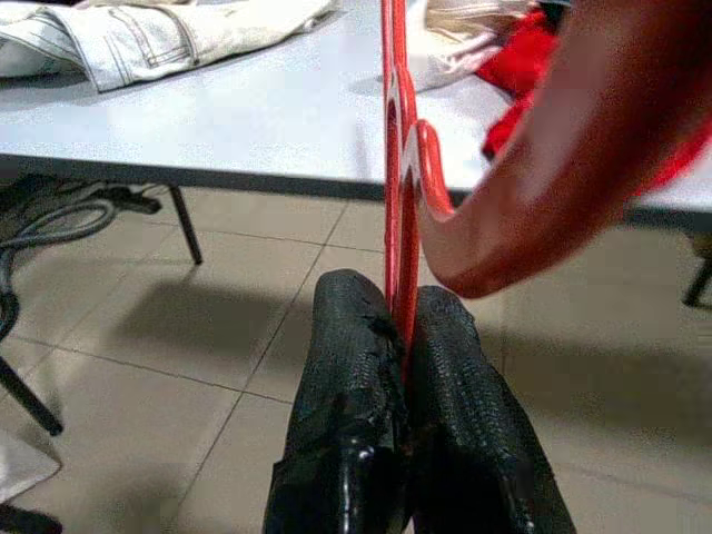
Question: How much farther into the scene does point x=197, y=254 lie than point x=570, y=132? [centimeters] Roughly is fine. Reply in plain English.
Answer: 125 cm, approximately.

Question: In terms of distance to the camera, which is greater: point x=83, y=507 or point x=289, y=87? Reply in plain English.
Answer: Point x=83, y=507 is further away.

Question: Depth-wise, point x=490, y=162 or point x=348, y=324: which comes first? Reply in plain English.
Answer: Point x=348, y=324 sits closer.

